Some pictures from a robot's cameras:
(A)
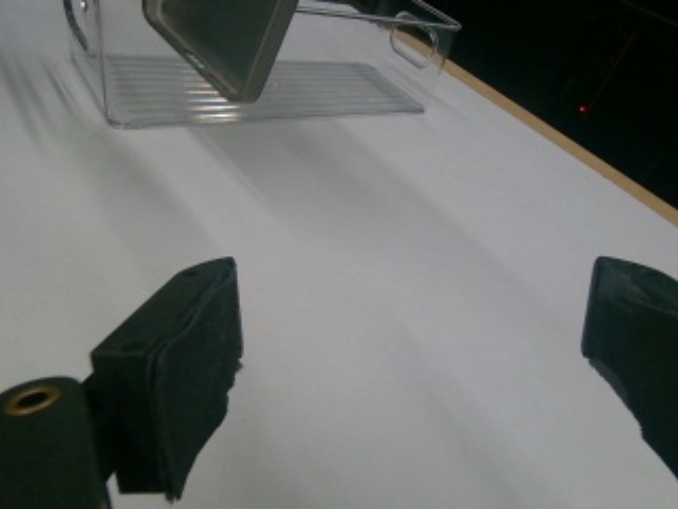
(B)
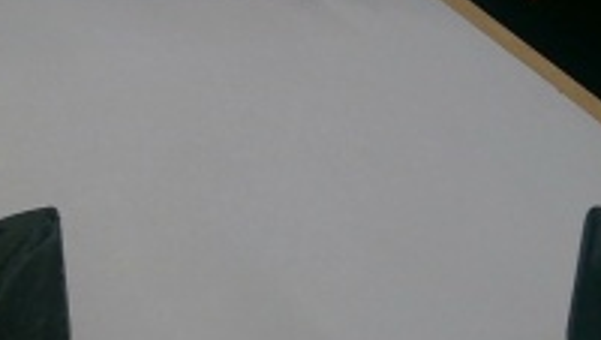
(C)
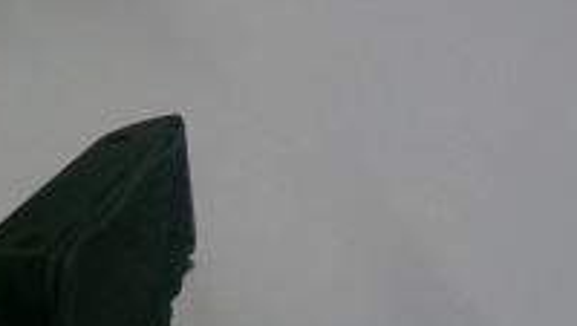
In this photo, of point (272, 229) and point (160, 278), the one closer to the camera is point (160, 278).
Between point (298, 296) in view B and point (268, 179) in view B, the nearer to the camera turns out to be point (298, 296) in view B.
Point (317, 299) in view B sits 0.209 m from the camera.
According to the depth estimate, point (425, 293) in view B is 0.231 m from the camera.
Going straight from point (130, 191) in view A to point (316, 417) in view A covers 0.144 m.
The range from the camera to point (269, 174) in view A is 0.269 m.
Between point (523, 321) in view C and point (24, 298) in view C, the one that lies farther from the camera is point (523, 321) in view C.
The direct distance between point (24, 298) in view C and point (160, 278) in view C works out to 0.020 m.
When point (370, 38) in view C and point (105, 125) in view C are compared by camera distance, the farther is point (370, 38) in view C.
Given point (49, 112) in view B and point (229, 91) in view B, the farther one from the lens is point (229, 91) in view B.
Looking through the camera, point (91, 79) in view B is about 0.250 m away.
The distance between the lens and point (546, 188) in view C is 0.247 m.
